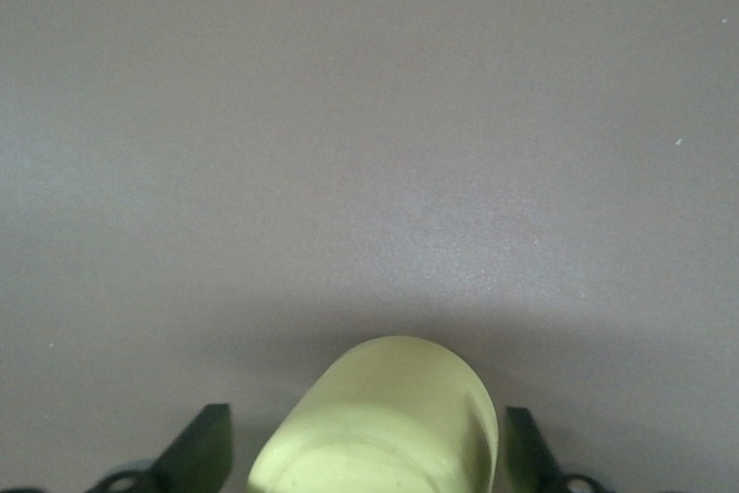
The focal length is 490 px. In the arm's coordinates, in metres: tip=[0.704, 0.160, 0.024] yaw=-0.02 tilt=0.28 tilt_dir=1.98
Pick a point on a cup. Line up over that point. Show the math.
Cup: at (377, 443)
Going straight down, the gripper lands at: (372, 422)
Offset right in the picture ≈ 0.012 m
Offset up in the picture ≈ 0.008 m, after correcting for the viewing angle (in raw pixels, the point is below the landing spot)
Picture right, in the arm's axes = (cos(yaw), sin(yaw)) = (cos(-0.02), sin(-0.02)) = (1.000, -0.020)
Picture up, in the arm's axes = (-sin(yaw), cos(yaw)) = (0.020, 1.000)
Move = offset right × picture right + offset up × picture up = 0.012 × (1.000, -0.020) + 0.008 × (0.020, 1.000) = (0.012, 0.008) m
New position = tip + move = (0.704, 0.160) + (0.012, 0.008) = (0.716, 0.168) m
Length of the move = √(0.012² + 0.008²) = 0.014 m
Already lined up (within 0.02 m)? 0.014 < 0.02, so yes
